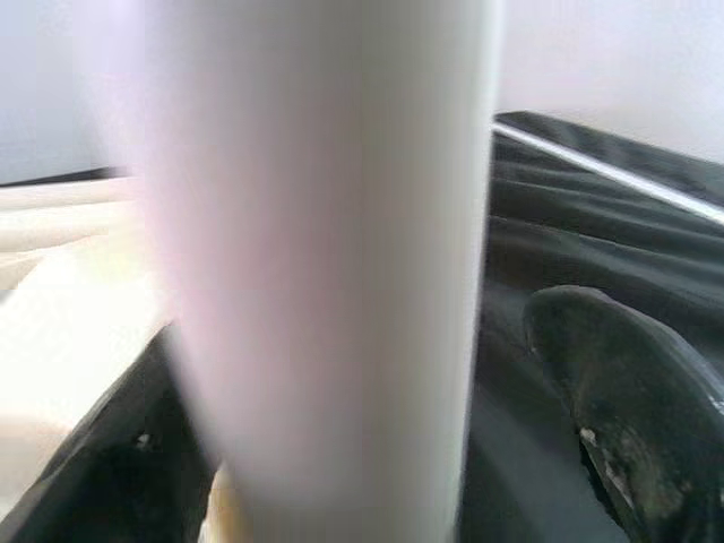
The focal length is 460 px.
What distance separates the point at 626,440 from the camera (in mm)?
68

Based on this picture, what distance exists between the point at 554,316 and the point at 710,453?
1.35 inches

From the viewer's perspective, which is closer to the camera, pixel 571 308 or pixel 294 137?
pixel 294 137

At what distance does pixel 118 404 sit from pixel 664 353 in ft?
0.25

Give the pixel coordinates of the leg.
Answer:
[328,250]

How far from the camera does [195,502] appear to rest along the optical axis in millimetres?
67

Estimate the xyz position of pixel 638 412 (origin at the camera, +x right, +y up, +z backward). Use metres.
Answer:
(0.040, -0.022, -0.066)

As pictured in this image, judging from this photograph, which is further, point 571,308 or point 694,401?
point 571,308

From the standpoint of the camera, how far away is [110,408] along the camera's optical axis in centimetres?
6.3

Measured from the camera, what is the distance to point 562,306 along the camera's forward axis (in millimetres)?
85

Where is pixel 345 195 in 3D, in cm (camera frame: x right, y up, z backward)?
(-0.2, 0.9, -6.1)

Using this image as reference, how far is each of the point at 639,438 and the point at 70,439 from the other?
0.08 m

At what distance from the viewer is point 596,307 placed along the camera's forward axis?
0.257ft

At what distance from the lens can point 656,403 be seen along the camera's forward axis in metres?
0.06

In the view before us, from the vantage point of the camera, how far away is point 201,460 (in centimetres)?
6.8

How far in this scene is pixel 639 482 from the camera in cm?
6.5
